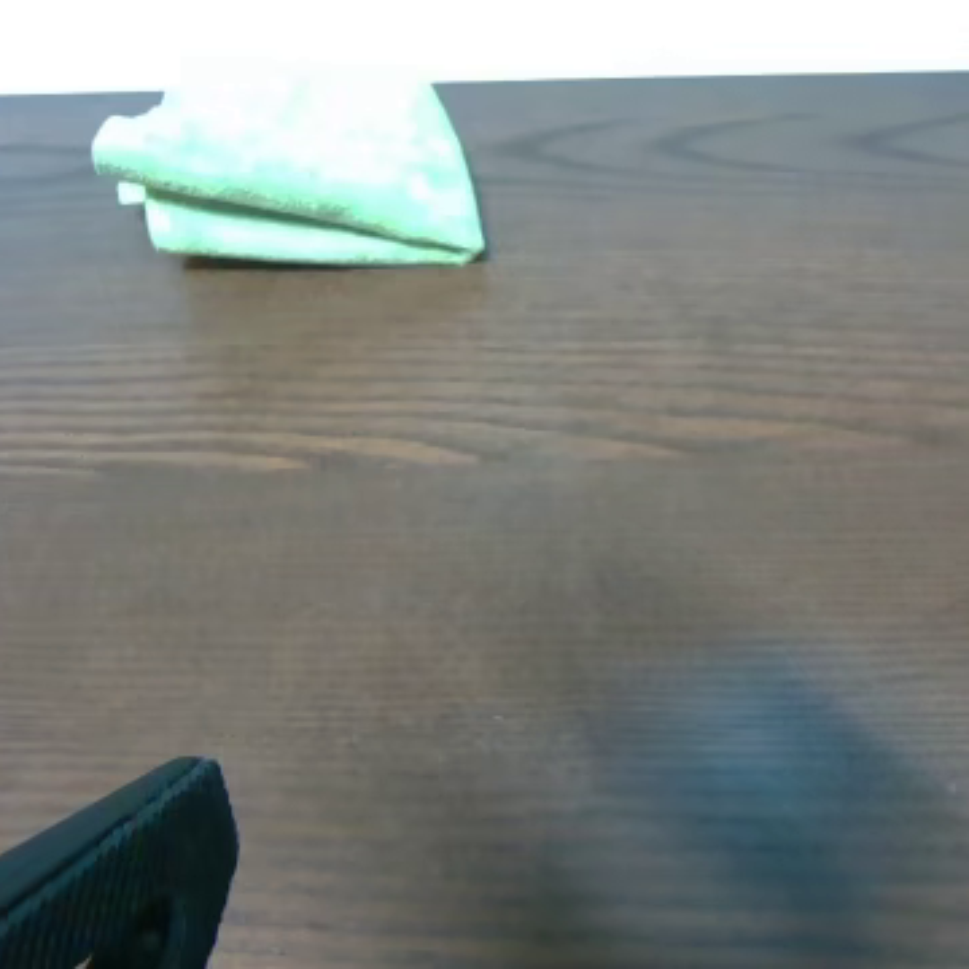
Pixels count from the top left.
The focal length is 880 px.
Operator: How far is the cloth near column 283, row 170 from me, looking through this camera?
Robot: about 370 mm
